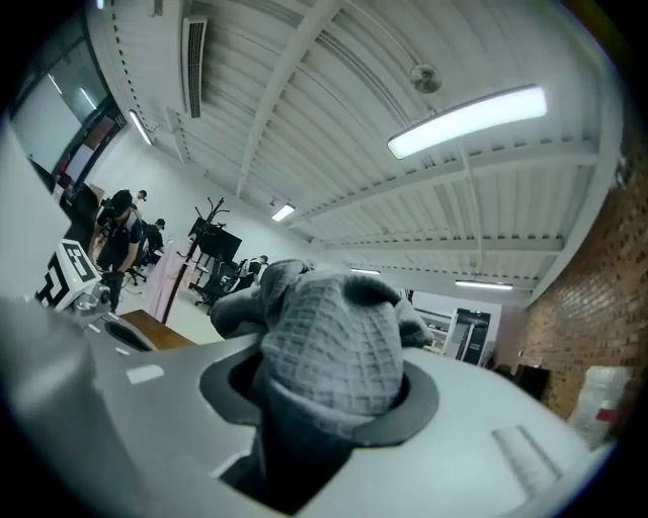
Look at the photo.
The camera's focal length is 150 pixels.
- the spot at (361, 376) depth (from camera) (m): 0.061
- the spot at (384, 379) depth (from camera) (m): 0.060
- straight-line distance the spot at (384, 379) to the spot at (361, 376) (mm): 12
